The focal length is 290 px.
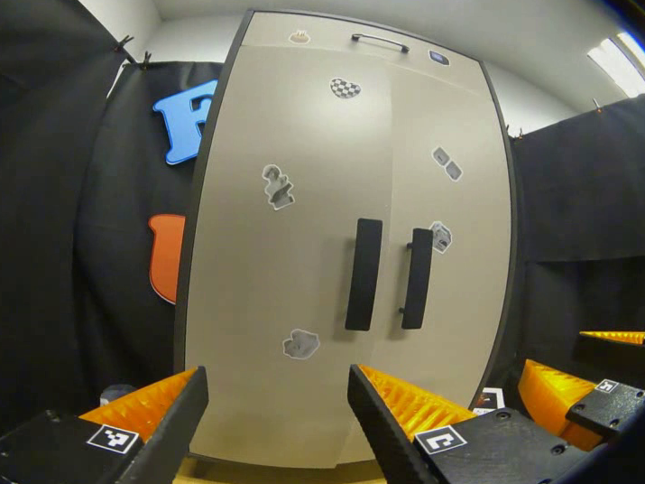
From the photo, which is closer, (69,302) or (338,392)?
(338,392)

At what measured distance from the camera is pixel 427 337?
14.15 inches

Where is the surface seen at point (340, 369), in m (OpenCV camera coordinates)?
(0.027, 0.183, 0.332)

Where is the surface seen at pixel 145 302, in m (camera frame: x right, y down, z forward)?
(-0.542, 0.215, 0.754)

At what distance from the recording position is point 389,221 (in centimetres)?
35.9

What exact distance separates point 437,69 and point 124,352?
120.8cm

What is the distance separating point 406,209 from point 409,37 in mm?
429

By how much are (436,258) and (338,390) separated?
234 millimetres

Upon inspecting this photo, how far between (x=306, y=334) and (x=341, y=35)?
544 mm

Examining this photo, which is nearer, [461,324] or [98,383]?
[461,324]

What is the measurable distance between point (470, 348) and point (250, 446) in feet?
1.182

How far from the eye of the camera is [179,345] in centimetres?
29.8

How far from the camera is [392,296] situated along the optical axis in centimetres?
35.3

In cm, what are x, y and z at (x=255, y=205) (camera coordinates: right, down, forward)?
(-7.7, -4.9, 32.7)

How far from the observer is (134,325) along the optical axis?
0.741 m

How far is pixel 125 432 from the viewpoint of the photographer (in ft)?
0.192

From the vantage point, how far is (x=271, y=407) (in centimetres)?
31.0

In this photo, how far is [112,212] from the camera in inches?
28.78

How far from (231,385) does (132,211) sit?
2.374ft

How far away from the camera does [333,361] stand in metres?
0.332

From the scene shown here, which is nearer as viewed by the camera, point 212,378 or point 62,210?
point 212,378
